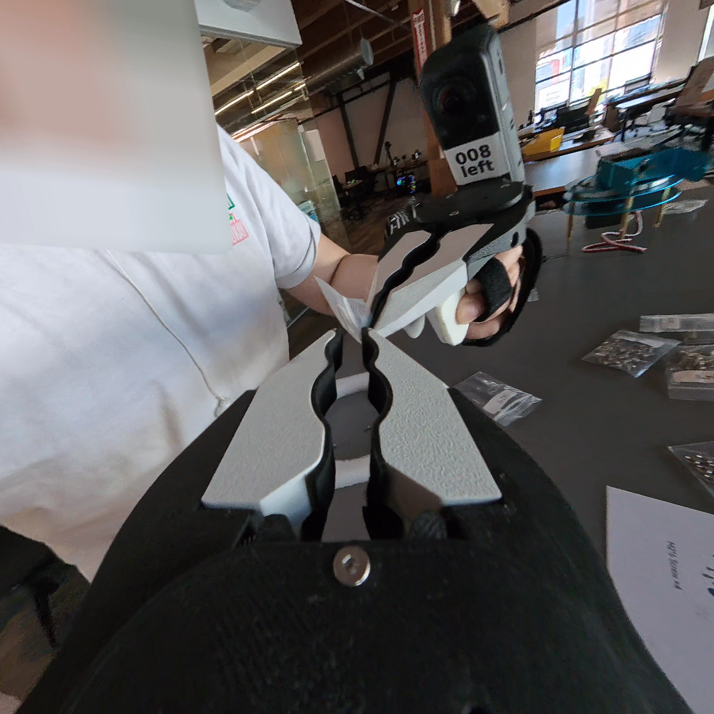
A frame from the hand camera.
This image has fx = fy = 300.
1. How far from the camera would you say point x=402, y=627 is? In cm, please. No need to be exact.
about 4cm
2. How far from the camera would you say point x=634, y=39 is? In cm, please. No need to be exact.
about 488cm
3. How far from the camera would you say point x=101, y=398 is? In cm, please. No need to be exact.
about 21cm
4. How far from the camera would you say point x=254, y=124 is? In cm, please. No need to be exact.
about 351cm
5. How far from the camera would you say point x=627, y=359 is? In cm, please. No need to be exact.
about 24cm
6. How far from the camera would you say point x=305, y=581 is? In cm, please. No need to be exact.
about 5cm
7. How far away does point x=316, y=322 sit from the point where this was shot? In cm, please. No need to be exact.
about 315cm
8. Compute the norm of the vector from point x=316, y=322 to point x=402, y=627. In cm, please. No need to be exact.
about 316cm
